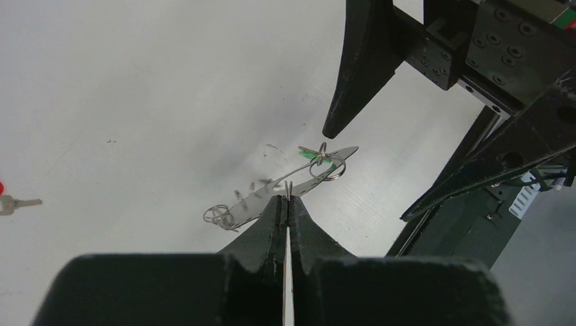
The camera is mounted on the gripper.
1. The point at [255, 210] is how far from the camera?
Estimated at 41.7 cm.
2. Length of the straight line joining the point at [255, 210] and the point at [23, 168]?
Approximately 30.6 cm.
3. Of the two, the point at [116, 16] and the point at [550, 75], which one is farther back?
The point at [116, 16] lies farther out.
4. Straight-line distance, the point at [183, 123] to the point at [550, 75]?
About 38.5 cm, straight-line.
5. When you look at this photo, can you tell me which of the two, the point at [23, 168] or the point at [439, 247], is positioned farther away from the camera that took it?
the point at [439, 247]
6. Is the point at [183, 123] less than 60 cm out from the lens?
Yes
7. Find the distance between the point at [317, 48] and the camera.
43.2 cm, roughly.
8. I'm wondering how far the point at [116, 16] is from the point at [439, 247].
approx 57.4 cm
